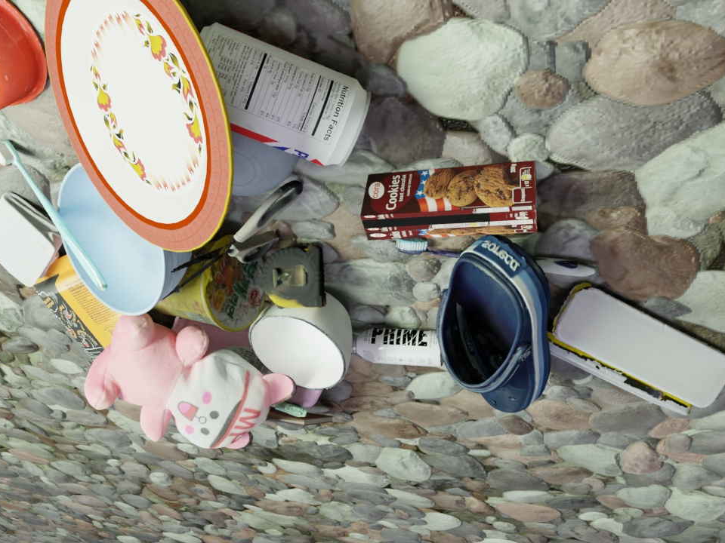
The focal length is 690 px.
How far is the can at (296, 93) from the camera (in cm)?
52.6
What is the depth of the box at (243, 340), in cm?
88.1
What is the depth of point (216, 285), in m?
0.681
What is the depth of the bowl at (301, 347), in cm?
77.1
